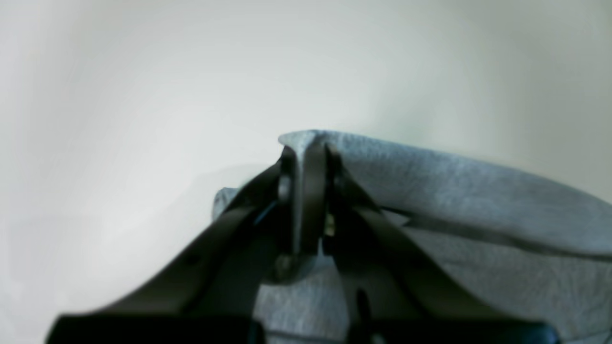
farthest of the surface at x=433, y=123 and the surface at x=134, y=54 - The surface at x=433, y=123
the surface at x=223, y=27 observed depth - 18.8 centimeters
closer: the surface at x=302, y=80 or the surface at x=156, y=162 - The surface at x=156, y=162
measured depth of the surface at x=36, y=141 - 15.4 centimeters
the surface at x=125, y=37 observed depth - 17.2 centimeters
